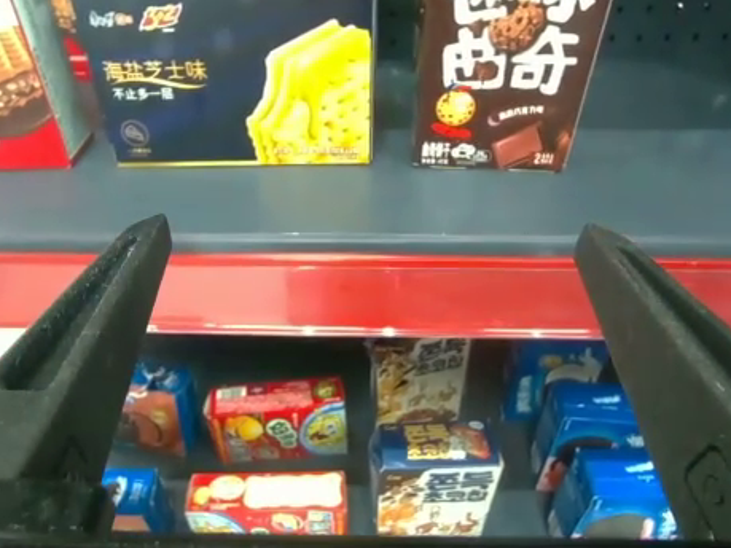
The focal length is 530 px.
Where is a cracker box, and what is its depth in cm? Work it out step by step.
Position in the image: (239, 70)
Edges: (93, 70), (375, 70)
Apparent size = 375 − 93 = 282 px
Real size ≈ 16.1 cm
Depth = focal length × real size / apparent size = 530 × 16.1 / 282 = 30.3 cm
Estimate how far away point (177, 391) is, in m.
0.609
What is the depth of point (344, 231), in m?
0.272
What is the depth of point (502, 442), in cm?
65.1
